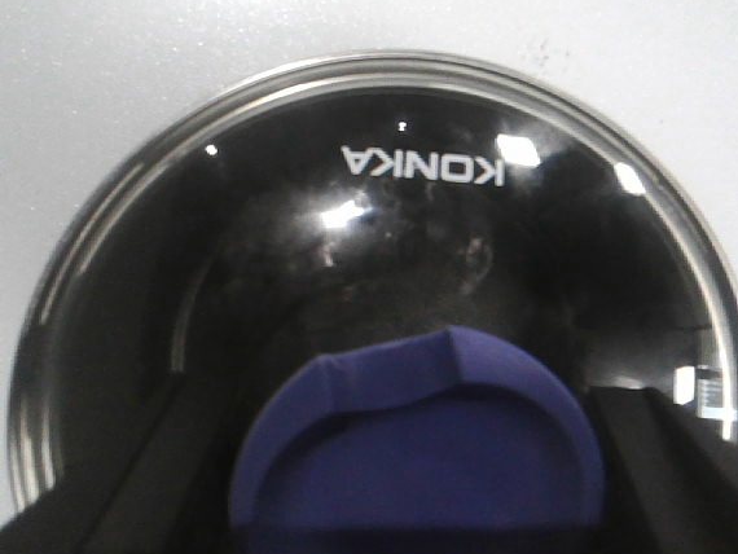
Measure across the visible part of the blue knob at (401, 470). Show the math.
Actual size ≈ 5.4 cm
Endpoints: (236, 470), (603, 470)
Size in the image = 603 - 236 = 367 px
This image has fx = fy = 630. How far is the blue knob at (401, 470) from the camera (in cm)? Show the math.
Distance from the camera = focal length · actual size / size in the image = 630 · 5.4 / 367 = 9.3 cm
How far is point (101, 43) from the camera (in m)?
0.223
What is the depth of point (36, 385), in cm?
14.2
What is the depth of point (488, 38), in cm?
23.4
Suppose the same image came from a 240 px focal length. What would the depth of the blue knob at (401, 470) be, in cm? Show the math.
Distance from the camera = focal length · actual size / size in the image = 240 · 5.4 / 367 = 3.5 cm
